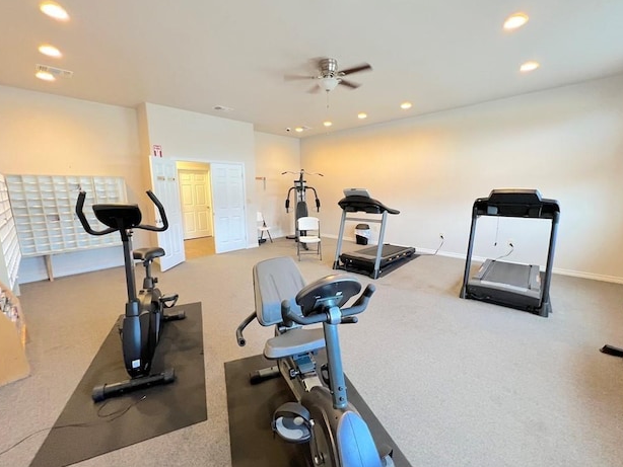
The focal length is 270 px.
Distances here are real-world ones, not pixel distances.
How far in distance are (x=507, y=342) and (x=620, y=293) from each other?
251 centimetres

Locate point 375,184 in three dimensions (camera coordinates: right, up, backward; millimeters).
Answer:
(1559, 1178, -6514)

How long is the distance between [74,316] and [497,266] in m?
5.63

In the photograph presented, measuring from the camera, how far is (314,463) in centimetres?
134

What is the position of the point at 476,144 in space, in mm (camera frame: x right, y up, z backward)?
(3033, 1642, -4962)

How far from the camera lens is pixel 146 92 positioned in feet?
13.3

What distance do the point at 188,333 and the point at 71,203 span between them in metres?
3.38

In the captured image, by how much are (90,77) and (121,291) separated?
291 cm

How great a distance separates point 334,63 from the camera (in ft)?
10.0

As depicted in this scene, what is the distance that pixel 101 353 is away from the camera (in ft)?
7.87

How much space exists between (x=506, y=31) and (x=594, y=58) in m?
1.57

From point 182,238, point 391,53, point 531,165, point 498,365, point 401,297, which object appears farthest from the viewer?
point 182,238

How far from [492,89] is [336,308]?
15.7 ft

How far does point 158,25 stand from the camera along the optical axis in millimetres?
2402

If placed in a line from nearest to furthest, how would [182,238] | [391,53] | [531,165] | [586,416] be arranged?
[586,416] → [391,53] → [531,165] → [182,238]

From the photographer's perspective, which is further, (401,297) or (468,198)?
(468,198)

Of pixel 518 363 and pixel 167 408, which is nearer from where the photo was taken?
pixel 167 408

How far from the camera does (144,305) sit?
2.35 m

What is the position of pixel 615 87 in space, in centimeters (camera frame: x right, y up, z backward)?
(416, 200, -370)

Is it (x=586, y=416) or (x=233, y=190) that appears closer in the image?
(x=586, y=416)

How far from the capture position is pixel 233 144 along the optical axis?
19.3 feet

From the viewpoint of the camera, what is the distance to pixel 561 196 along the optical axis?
4260 mm

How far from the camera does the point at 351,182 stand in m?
6.97
